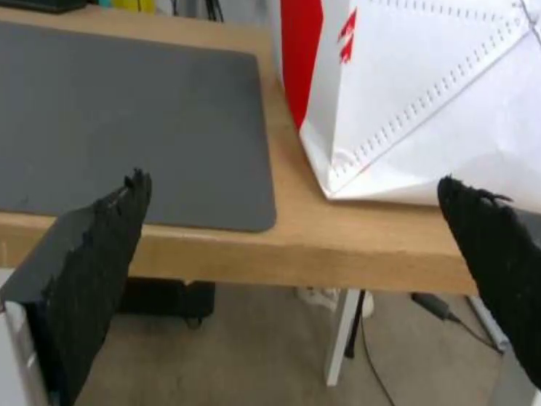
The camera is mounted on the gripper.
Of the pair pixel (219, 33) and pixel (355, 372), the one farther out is pixel (355, 372).
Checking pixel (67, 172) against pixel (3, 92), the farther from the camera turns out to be pixel (3, 92).
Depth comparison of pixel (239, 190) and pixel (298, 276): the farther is pixel (239, 190).
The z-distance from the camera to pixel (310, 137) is 23.6 centimetres.
